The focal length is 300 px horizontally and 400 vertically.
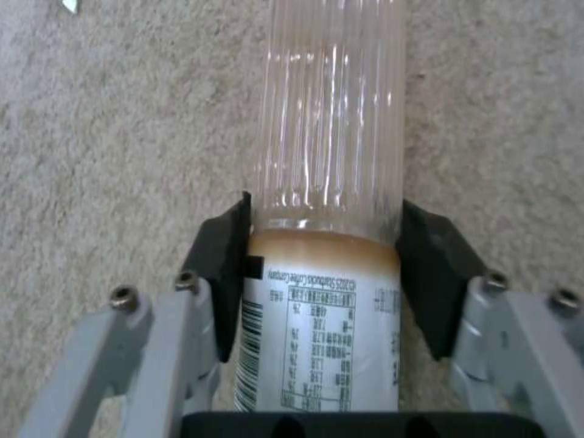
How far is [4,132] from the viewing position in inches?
6.66

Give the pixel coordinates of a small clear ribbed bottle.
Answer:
[331, 121]
